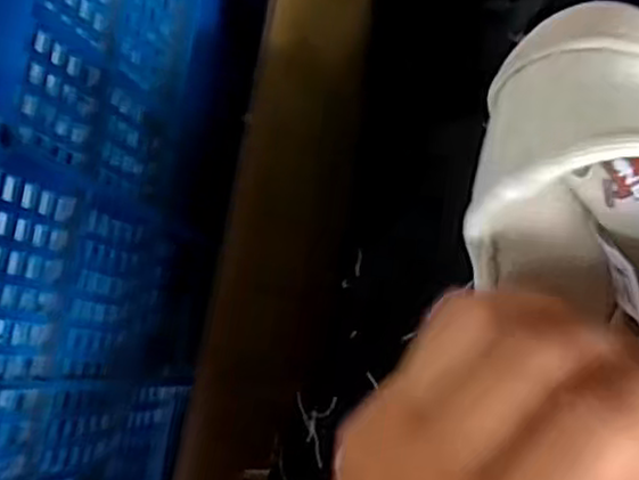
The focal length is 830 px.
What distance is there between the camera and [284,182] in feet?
1.911

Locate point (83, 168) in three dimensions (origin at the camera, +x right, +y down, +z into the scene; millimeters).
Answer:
(-112, -36, 431)

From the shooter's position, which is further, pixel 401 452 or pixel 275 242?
pixel 275 242

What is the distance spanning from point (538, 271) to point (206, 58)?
0.379m

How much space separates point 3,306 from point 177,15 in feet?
0.695

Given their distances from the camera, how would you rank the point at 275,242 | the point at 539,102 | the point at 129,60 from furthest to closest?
1. the point at 275,242
2. the point at 129,60
3. the point at 539,102

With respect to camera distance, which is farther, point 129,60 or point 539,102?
point 129,60

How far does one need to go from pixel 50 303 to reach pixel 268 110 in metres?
0.203

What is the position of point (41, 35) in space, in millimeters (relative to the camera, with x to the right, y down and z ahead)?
(-118, -90, 385)

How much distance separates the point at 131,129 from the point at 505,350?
33.3cm

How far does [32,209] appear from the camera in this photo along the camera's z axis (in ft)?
1.300

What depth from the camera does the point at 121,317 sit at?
1.597 feet

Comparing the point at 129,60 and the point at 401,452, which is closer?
the point at 401,452

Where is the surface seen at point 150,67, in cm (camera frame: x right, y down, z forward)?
(-9.2, -9.8, 48.6)

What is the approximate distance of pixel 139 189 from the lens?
0.491m

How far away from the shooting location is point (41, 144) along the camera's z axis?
39.6cm

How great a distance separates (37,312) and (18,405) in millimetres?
40

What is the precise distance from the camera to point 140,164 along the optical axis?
19.33 inches

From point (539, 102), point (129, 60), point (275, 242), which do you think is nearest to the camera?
point (539, 102)

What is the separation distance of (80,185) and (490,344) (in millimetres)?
285

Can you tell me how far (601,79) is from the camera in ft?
0.599

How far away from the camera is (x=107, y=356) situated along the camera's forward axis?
1.571 feet

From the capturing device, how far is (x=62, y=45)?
0.402 metres
